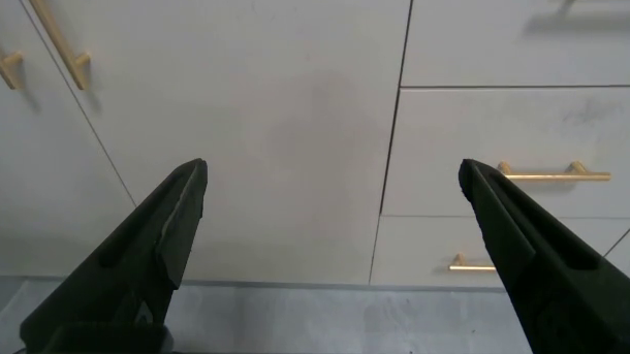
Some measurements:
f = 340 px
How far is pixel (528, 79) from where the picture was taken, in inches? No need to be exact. 14 inches
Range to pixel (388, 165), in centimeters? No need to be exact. 44 centimeters
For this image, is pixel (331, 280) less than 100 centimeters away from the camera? yes
